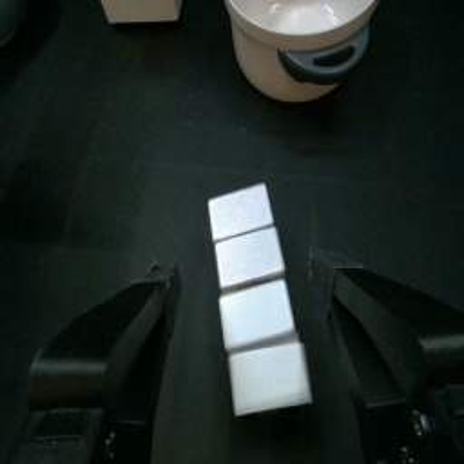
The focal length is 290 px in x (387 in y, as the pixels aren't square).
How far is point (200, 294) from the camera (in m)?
0.18
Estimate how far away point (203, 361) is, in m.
0.17
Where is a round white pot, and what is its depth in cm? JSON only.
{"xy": [290, 51], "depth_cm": 18.6}
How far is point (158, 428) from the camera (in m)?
0.16
